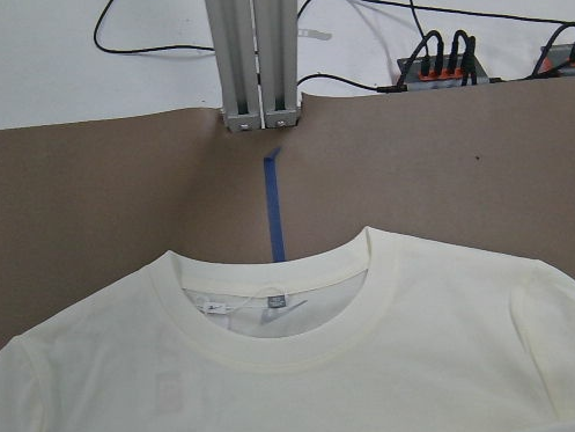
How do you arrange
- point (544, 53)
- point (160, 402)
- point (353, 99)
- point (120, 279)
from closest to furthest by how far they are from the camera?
1. point (160, 402)
2. point (120, 279)
3. point (353, 99)
4. point (544, 53)

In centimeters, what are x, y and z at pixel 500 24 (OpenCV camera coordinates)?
(26.7, -23.9, 68.0)

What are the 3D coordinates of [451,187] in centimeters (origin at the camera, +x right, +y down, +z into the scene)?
(14.2, -2.5, 46.5)

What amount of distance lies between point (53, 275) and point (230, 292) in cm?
14.5

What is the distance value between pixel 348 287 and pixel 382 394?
85 mm

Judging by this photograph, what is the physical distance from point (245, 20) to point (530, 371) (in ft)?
1.076

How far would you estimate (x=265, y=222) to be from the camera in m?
0.451

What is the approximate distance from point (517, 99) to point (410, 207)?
15.8 centimetres

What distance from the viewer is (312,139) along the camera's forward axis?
0.486 m

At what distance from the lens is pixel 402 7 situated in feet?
2.280

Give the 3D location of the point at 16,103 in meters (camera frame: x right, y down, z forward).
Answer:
(-0.318, -0.132, 0.636)

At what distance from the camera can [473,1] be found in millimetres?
700

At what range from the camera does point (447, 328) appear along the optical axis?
0.409m

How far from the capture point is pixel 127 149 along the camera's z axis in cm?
48.4

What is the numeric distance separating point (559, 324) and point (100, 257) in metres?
0.367

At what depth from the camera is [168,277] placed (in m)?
0.428

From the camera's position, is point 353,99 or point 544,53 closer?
point 353,99

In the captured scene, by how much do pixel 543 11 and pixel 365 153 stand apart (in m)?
0.389

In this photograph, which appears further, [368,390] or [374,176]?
[374,176]

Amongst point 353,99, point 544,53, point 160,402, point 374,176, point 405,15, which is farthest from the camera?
point 405,15

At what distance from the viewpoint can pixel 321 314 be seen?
0.415m

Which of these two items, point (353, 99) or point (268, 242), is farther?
point (353, 99)

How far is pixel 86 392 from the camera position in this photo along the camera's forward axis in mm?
391
